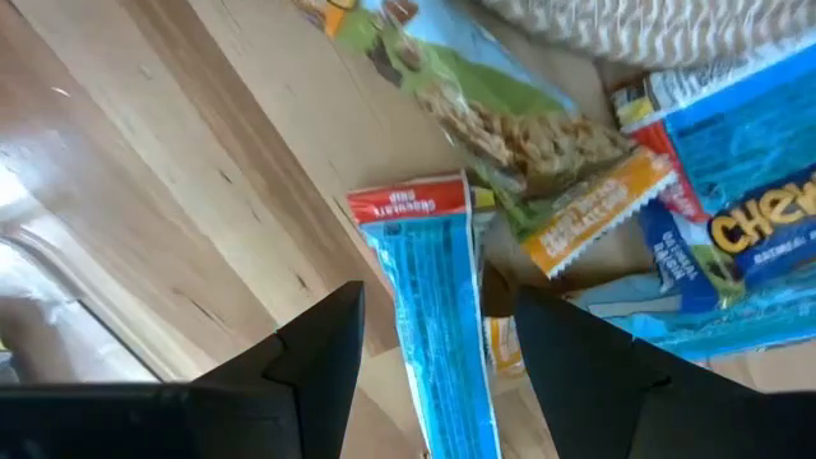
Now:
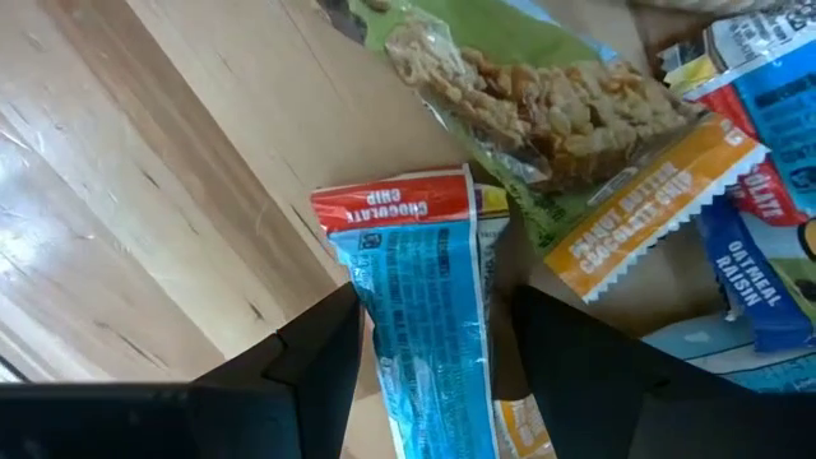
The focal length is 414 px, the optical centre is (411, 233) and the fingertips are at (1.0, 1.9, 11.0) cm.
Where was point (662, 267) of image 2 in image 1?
[613, 242]
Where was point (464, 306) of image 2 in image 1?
[463, 276]
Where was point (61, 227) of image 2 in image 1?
[150, 213]
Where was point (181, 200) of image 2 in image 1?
[249, 194]
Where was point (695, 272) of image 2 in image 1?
[638, 247]
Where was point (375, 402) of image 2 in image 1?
[394, 353]
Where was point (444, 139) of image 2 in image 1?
[450, 151]
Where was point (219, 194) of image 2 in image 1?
[279, 190]
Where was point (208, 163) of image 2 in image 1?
[271, 166]
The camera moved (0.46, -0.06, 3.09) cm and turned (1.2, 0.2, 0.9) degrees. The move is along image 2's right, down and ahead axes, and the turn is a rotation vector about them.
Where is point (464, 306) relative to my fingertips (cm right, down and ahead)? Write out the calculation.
Match in image 1: (463, 276)
Lens distortion: small
Without the rotation = (463, 276) rotated by (-1.2, -0.2, -0.9) degrees = (462, 284)
Parallax in y = 284 - 306 = -22 px
Pixels from centre = 284 - 233 = 51 px
Depth = (focal length · move down - pixels from centre · move ahead) / parallax = (414 · (-0.06) - 51 · 3.09) / (-22) = (-24.84 - 157.59) / (-22) = -182.43 / (-22) = 8.3 cm
Right of the camera = (x - centre x) · depth / focal length = (464 - 411) · 8.3 / 414 = 1.1 cm
Down from the camera = (y - centre y) · depth / focal length = (306 - 233) · 8.3 / 414 = 1.5 cm
From the fingertips = (right, down, depth) - fingertips = (1.1, 1.5, 8.3) - (1.0, 1.9, 11.0) = (0.1, -0.4, -2.7) cm
If I closed now, would that point be between the fingertips? maybe
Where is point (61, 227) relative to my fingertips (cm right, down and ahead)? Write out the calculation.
Match in image 1: (150, 213)
Lens distortion: small
Without the rotation = (150, 213) rotated by (-1.2, -0.2, -0.9) degrees = (148, 226)
Parallax in x = 148 - 61 = 87 px
Pixels from centre = 148 - 411 = -263 px
Depth = (focal length · move right - pixels from centre · move ahead) / parallax = (414 · 0.46 - (-263) · 3.09) / 87 = (190.44 - (-812.67)) / 87 = 1003.11 / 87 = 11.5 cm
Right of the camera ≈ -9.9 cm
Down from the camera ≈ -0.2 cm
From the fingertips = (right, down, depth) - fingertips = (-9.9, -0.2, 11.5) - (1.0, 1.9, 11.0) = (-10.9, -2.1, 0.5) cm
If I closed now, would that point be between the fingertips? no
